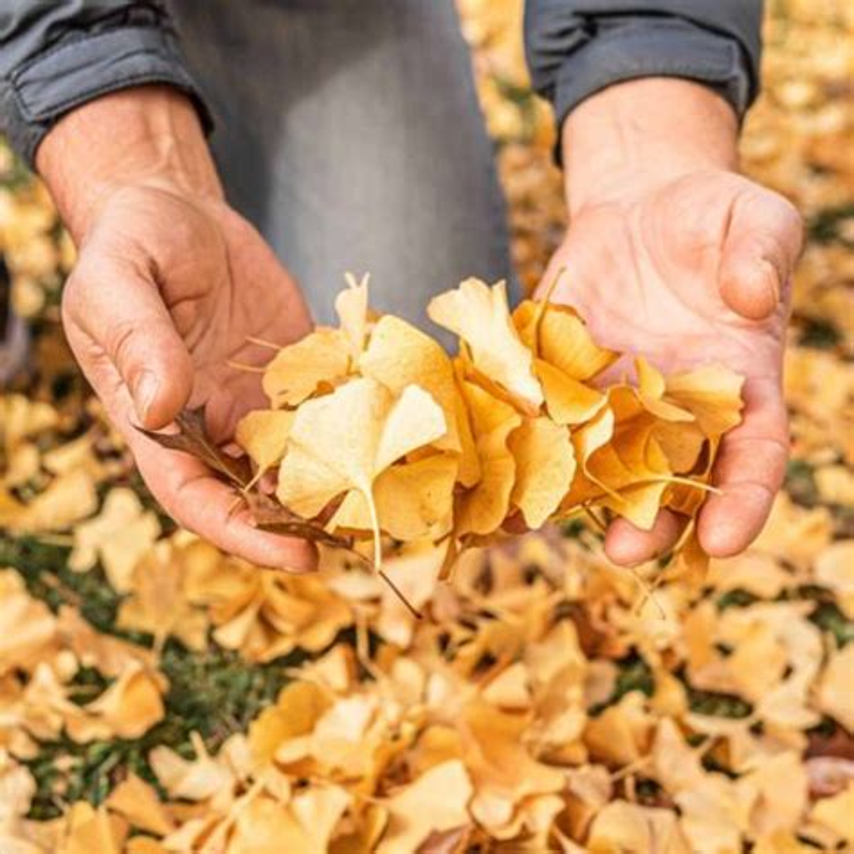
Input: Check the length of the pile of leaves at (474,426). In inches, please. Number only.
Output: 7.7
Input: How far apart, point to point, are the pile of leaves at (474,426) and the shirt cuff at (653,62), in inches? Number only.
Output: 10.1
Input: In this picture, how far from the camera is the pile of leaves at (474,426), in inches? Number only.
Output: 30.1
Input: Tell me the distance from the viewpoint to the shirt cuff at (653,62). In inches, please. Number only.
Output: 37.5
